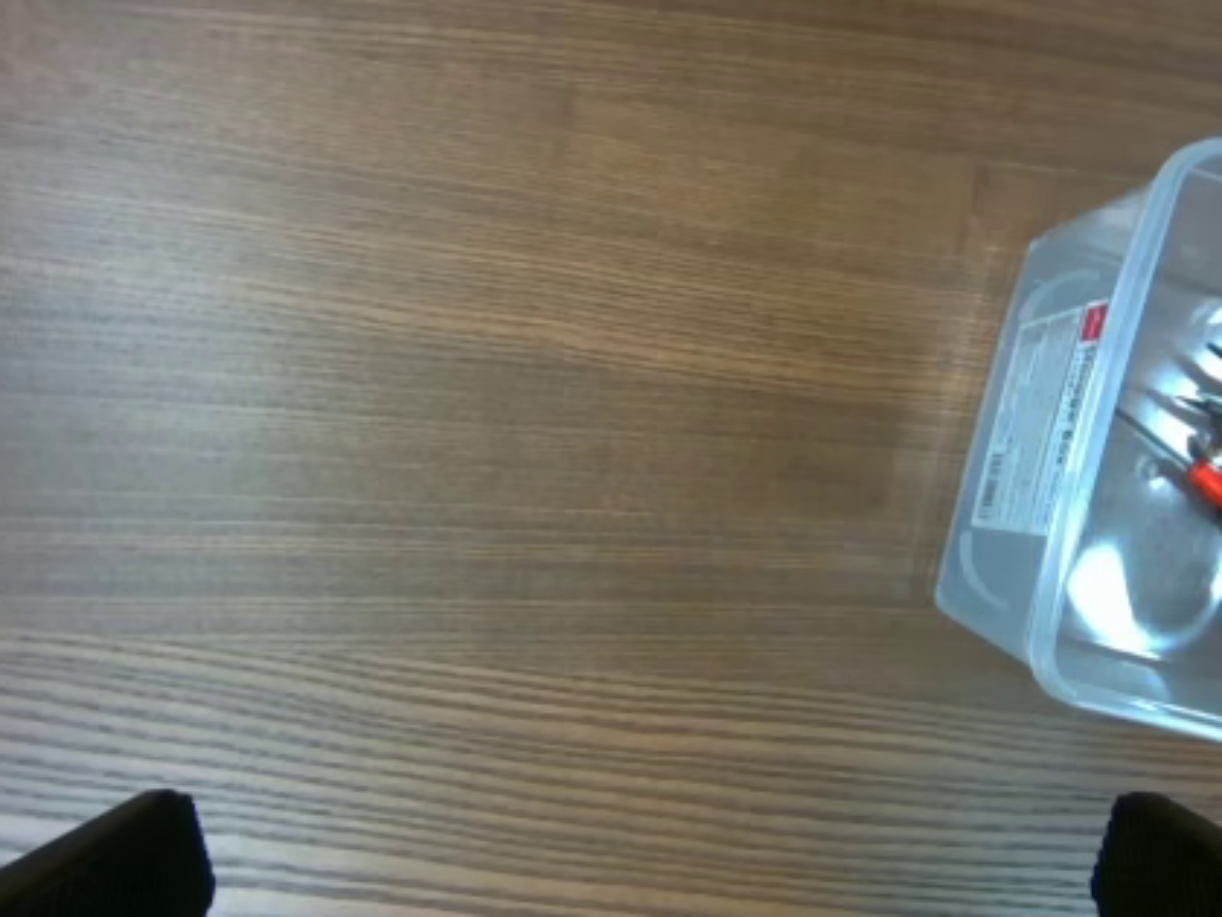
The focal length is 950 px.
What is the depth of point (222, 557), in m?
0.347
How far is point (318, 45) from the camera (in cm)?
33.8
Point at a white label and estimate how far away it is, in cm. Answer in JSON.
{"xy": [1054, 344], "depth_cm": 32.9}
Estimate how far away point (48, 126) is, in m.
0.326
